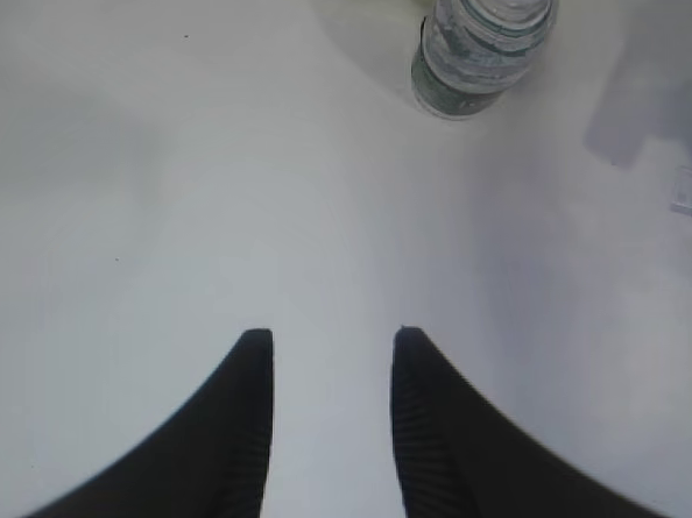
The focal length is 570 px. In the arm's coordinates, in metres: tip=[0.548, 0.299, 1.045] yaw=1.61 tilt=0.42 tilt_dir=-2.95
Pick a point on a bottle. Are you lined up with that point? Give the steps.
Bottle: pixel (487, 28)
Where the gripper would land: (353, 290)
Gap right in the picture ≈ 0.060 m
Gap up in the picture ≈ 0.125 m
Picture right, in the arm's axes = (cos(yaw), sin(yaw)) = (cos(1.61), sin(1.61)) = (-0.039, 0.999)
Picture up, in the arm's axes = (-sin(yaw), cos(yaw)) = (-0.999, -0.039)
Move = gap right × picture right + gap up × picture up = 0.060 × (-0.039, 0.999) + 0.125 × (-0.999, -0.039) = (-0.127, 0.055) m
Goal = tip + move = (0.548, 0.299) + (-0.127, 0.055) = (0.421, 0.354) m
Length of the move = √((-0.127)² + 0.055²) = 0.138 m
Lined up (within 0.02 m)? 0.138 ≥ 0.02, so no
